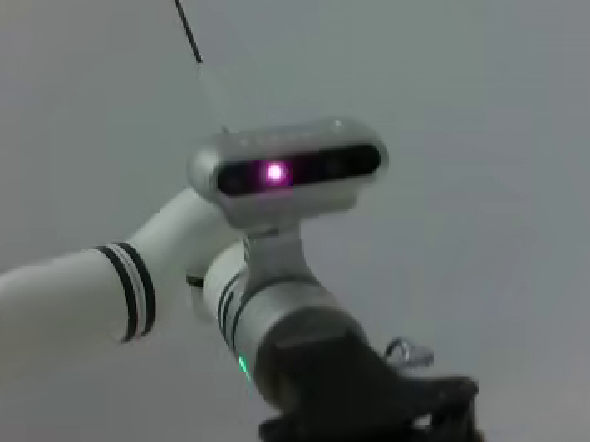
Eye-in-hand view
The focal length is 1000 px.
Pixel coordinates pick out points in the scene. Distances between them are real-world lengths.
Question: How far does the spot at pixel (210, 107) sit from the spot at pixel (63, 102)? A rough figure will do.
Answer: 112 millimeters

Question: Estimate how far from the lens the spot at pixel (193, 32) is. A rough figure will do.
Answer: 793 millimeters

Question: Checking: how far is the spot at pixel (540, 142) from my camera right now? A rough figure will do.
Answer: 829 millimeters

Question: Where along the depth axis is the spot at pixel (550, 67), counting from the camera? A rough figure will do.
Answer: 825 millimeters

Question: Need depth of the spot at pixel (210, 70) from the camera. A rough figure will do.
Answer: 796 millimeters

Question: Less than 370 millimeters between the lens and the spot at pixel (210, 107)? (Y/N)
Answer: N

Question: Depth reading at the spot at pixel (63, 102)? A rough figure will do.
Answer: 786 millimeters

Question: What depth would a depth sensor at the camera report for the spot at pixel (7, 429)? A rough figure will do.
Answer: 794 millimeters

